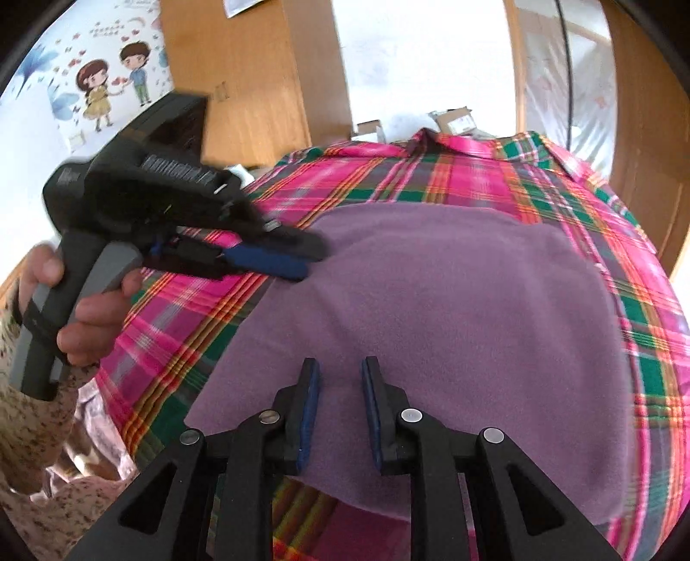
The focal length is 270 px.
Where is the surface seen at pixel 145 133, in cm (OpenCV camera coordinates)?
(-10.5, -8.7, 9.2)

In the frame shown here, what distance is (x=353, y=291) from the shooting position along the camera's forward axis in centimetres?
14.3

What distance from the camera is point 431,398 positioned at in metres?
0.099

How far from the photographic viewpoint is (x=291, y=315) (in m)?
0.148

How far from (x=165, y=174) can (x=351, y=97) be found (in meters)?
1.614

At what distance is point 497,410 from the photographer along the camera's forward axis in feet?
0.291

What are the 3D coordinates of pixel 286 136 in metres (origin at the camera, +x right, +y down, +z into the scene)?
(-0.252, -0.707, 1.001)

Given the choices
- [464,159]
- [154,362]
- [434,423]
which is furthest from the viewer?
[464,159]

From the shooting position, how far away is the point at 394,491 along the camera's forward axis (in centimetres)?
8.0

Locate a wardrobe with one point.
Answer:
[259, 74]

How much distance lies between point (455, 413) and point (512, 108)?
156.3cm

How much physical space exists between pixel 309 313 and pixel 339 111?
4.708 ft

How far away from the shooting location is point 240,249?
0.541 feet

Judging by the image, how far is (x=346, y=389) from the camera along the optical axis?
0.360 ft

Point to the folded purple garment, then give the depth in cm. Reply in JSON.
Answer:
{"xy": [431, 302], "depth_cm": 12.7}

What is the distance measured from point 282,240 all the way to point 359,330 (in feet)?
0.214

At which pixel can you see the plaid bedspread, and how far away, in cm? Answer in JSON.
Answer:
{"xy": [539, 181], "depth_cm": 35.4}

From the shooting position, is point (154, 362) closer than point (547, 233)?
No

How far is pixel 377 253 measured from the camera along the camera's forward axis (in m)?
0.160

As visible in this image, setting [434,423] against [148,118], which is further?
[148,118]
